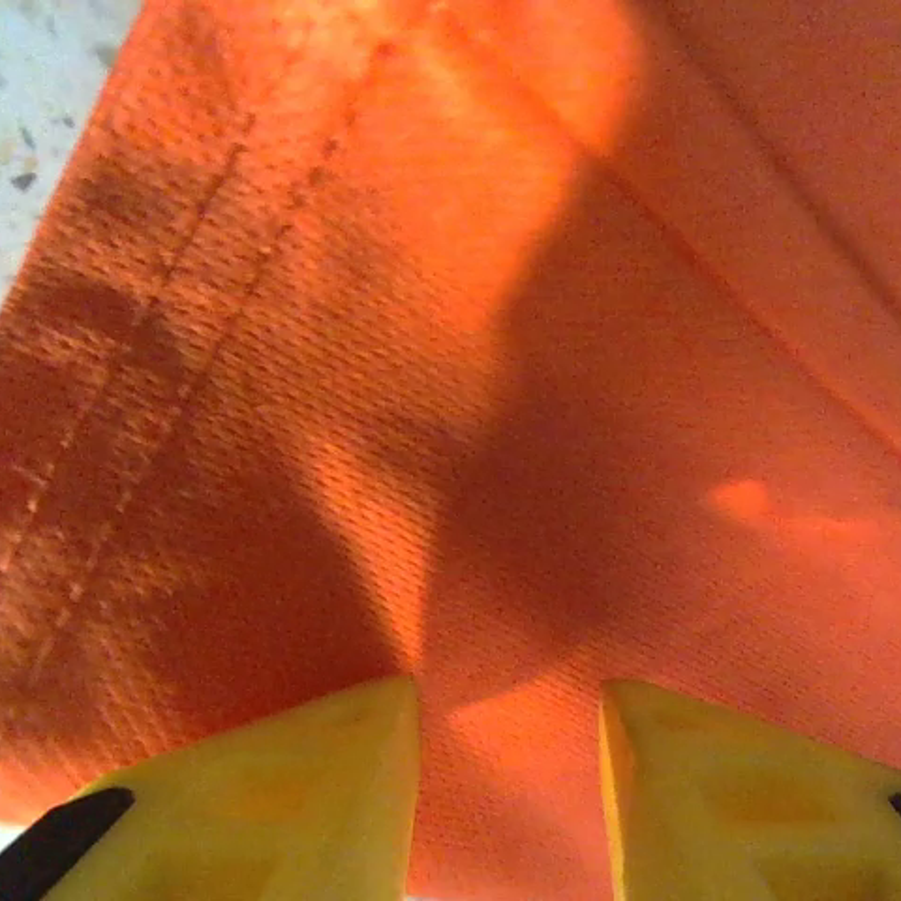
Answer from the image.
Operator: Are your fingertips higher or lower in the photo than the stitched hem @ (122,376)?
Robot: Lower.
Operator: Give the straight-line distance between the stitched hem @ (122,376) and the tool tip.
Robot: Roughly 2.4 in.
